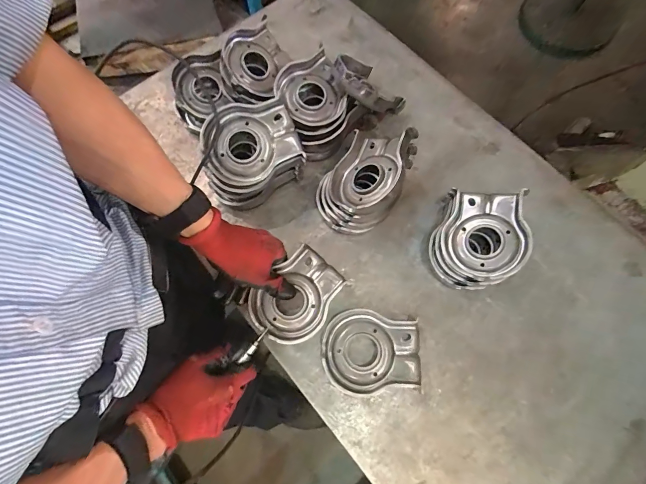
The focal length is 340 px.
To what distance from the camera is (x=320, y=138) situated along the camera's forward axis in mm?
499

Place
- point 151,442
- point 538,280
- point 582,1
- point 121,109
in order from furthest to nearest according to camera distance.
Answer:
point 582,1
point 538,280
point 151,442
point 121,109

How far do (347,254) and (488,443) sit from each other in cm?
29.2

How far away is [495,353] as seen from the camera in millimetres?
454

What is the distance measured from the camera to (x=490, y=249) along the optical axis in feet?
1.522

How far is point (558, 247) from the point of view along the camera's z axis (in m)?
0.481

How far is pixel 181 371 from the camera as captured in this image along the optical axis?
395 mm

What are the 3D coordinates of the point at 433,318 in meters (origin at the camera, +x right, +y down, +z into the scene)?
(0.151, 0.104, 0.465)

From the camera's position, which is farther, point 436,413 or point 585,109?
point 585,109

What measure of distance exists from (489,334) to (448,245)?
133 mm

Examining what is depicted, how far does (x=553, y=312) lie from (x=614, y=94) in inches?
54.12

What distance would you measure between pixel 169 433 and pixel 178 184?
0.870ft

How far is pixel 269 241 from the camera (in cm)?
42.6

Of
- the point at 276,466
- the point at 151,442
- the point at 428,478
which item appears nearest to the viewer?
the point at 151,442

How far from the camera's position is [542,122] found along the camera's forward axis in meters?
1.613

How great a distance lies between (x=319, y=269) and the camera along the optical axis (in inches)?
18.77

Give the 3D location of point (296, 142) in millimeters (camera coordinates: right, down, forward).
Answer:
(-37, -142, 487)

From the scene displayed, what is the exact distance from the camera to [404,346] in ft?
1.451

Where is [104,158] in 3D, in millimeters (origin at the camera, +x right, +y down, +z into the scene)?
(-184, -71, 289)

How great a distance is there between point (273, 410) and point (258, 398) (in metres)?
0.090

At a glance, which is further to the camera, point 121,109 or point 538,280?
point 538,280

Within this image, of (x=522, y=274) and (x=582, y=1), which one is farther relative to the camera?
(x=582, y=1)

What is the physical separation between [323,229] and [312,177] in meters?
0.092
